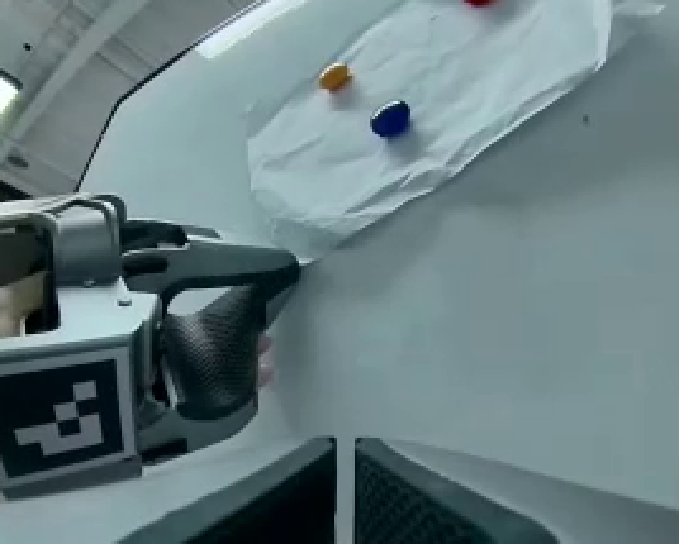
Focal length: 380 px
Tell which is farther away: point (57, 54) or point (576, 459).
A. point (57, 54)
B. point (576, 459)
A

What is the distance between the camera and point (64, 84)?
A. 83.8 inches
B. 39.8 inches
A

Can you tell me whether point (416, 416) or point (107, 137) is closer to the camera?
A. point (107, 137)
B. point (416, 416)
B

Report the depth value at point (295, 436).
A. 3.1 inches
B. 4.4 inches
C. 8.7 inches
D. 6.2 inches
C

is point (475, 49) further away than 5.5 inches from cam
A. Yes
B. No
A

